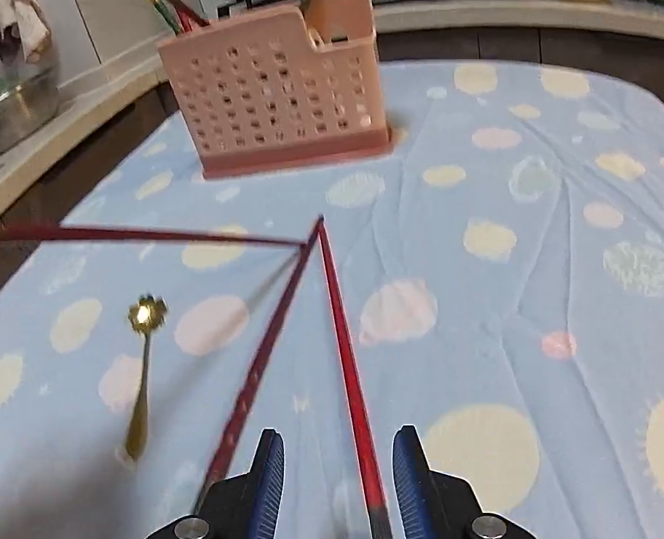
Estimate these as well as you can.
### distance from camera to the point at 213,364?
Around 0.238 m

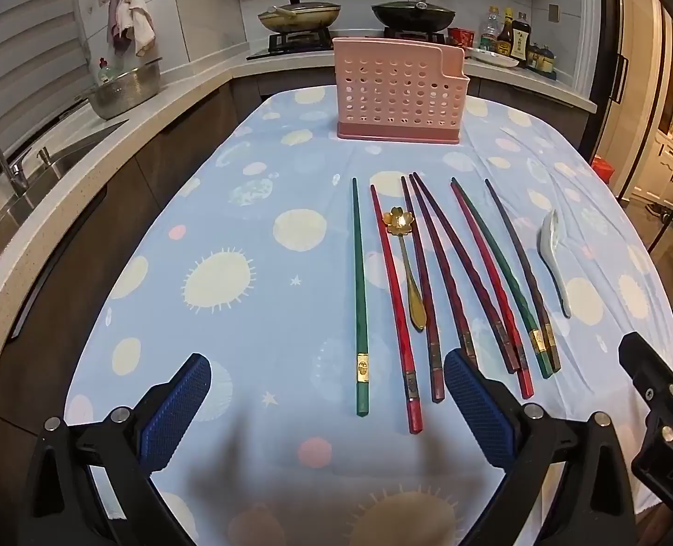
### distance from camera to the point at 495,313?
Around 0.193 m

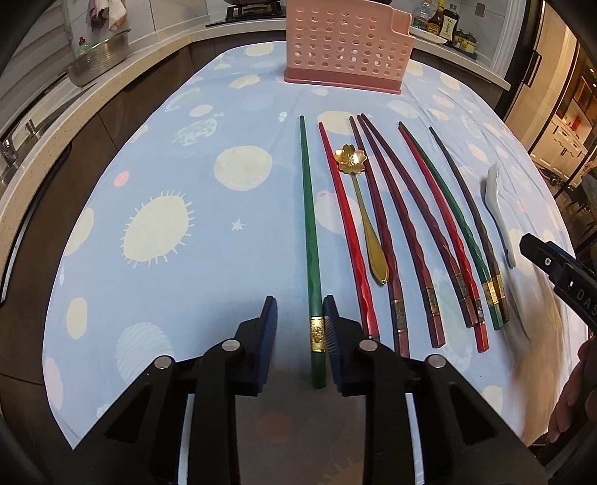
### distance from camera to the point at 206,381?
Around 0.058 m

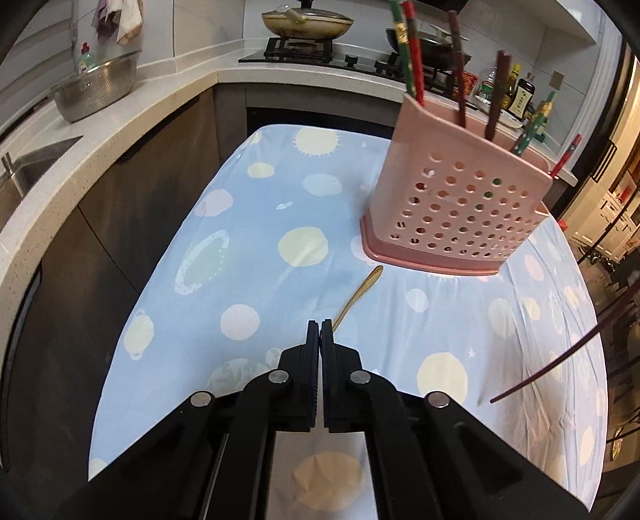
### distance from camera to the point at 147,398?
Around 0.133 m

